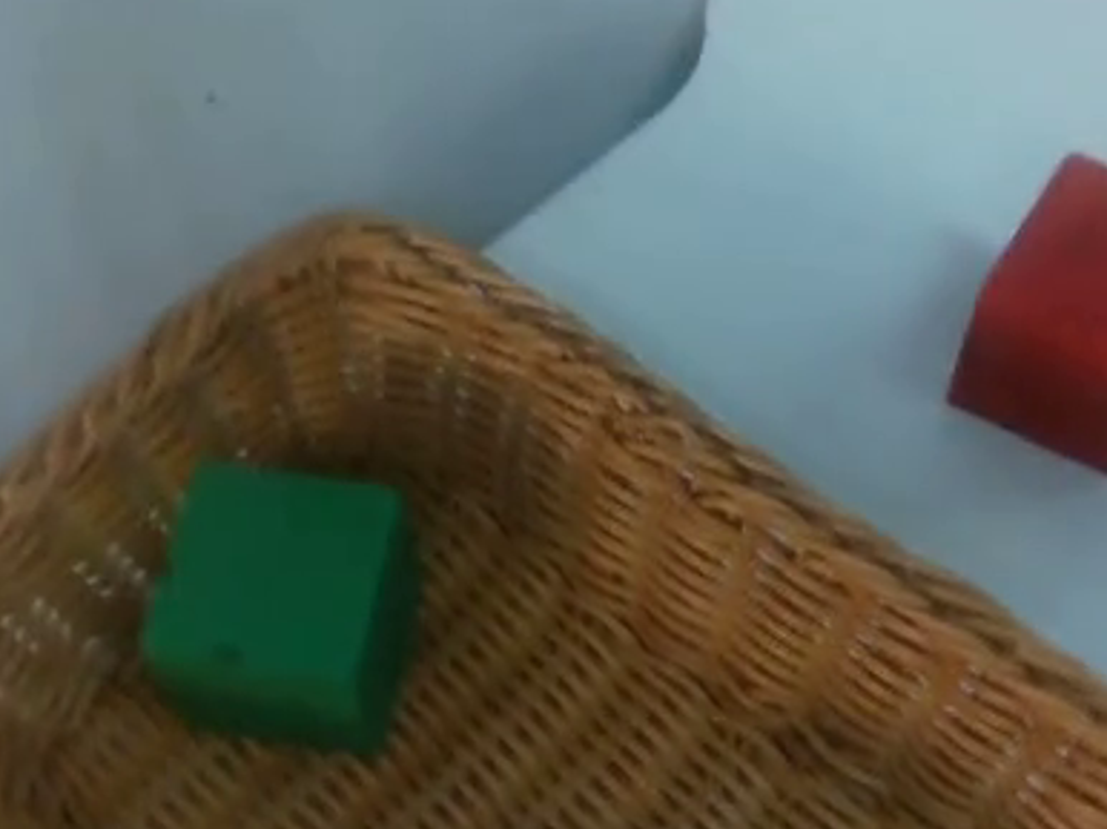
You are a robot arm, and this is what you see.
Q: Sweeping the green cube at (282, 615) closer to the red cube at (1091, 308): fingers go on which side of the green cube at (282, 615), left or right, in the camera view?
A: Left.
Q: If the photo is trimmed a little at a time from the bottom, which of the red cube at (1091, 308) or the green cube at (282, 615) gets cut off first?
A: The green cube.
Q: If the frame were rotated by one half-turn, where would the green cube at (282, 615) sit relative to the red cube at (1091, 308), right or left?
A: Right.
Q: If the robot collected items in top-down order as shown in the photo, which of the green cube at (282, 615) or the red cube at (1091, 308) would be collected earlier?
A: The red cube.
